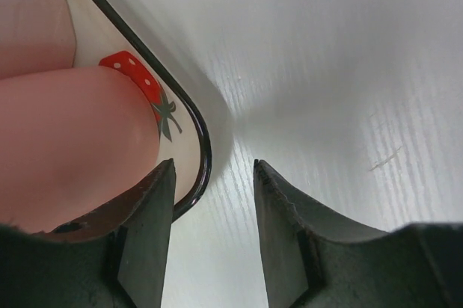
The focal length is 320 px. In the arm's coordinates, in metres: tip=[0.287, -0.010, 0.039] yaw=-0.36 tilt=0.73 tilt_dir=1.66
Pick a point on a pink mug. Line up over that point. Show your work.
Pink mug: pixel (25, 147)
Spot straight below the gripper: (234, 148)
Error right in the image: about -0.063 m
Error up in the image: about 0.015 m
Image right, in the arm's axes = (cos(yaw), sin(yaw)) = (cos(-0.36), sin(-0.36)) = (0.936, -0.352)
Image up, in the arm's axes = (-sin(yaw), cos(yaw)) = (0.352, 0.936)
Move = error right * image right + error up * image up = -0.063 * (0.936, -0.352) + 0.015 * (0.352, 0.936) = (-0.054, 0.036) m
Target = tip + move = (0.287, -0.010) + (-0.054, 0.036) = (0.233, 0.026) m
Length of the move = sqrt((-0.054)^2 + 0.036^2) = 0.065 m
Lined up to begin with (within 0.02 m)? 0.065 >= 0.02, so no
